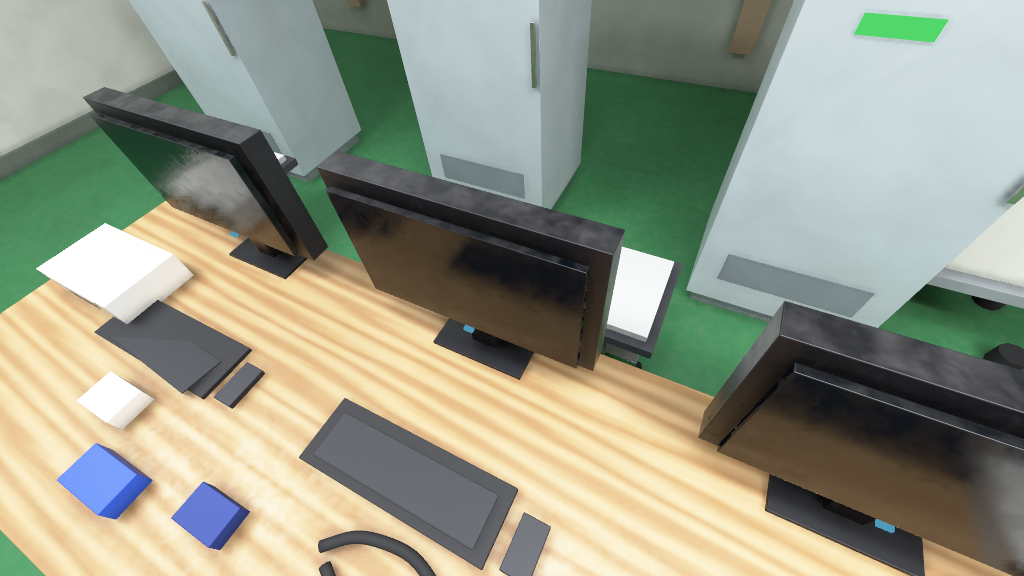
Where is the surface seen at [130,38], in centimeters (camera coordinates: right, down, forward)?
(-329.5, -215.5, 364.5)

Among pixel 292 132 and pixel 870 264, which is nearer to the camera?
pixel 870 264

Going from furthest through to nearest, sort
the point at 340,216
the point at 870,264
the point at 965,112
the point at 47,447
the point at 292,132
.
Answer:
the point at 292,132, the point at 870,264, the point at 965,112, the point at 47,447, the point at 340,216

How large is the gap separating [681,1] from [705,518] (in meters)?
3.447

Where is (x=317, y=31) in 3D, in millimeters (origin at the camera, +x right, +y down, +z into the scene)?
(-1189, -1568, 2580)

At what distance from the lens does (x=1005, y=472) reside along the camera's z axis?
48.8 cm

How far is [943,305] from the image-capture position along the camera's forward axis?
6.458 feet

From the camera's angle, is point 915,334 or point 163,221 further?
point 915,334

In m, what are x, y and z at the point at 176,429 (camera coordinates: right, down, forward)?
(-0.824, 0.348, 1.037)

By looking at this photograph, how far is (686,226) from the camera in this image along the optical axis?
2.402 m

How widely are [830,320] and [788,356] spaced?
0.219 ft

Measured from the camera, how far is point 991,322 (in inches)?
74.69

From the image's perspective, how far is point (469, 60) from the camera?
1.849 meters

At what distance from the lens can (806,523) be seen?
2.681ft

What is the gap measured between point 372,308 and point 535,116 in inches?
46.72

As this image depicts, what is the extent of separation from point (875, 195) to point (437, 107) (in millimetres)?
1826

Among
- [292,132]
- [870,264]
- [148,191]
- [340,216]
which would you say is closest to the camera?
[340,216]

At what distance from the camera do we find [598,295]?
2.345ft

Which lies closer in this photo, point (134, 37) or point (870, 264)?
point (870, 264)

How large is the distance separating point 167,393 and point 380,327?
0.560 m

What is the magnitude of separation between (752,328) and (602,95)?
2.271m

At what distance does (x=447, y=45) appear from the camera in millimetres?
1845

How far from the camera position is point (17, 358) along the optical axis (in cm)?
120.5
